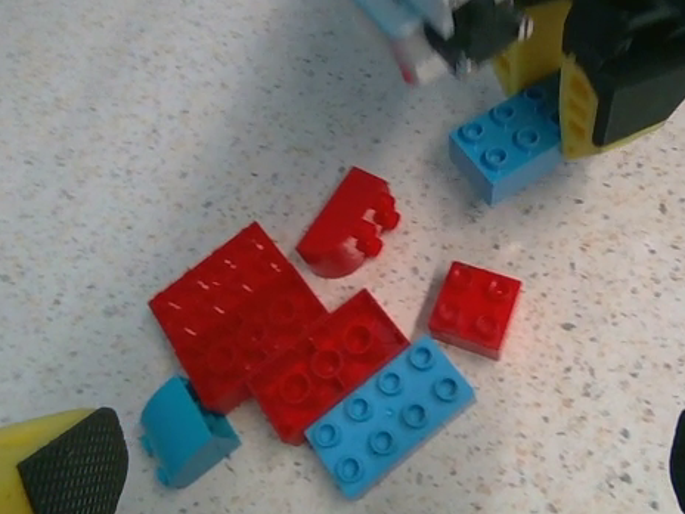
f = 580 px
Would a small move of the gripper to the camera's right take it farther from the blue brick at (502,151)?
no
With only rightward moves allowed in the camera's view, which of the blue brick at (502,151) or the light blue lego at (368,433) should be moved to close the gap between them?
the light blue lego
